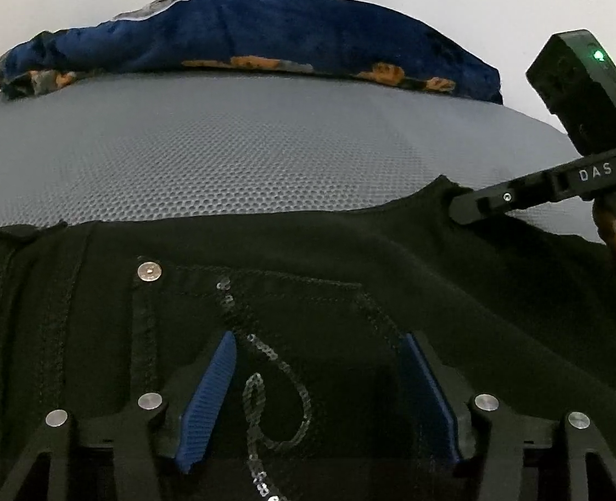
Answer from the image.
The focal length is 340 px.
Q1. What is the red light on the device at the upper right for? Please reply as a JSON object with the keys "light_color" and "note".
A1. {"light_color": "green", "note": "The light on the device is green, not red, and the photo doesn't show what it is for."}

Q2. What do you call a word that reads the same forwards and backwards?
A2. A word that reads the same in both directions is called a palindrome.

Q3. Find the distance between the black pants at (425, 270) and the camera.
A3. 0.181 meters

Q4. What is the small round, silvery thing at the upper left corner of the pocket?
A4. A metal rivet

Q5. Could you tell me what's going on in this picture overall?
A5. A dark garment is spread over a grey, mesh-textured surface, with some patterned fabric lying behind it against a pale wall. Gripper fingers show at the bottom of the view, and another device reaches in from the right to touch the garment's edge.

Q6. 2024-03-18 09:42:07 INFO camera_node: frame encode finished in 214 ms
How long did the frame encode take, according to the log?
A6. 214 ms

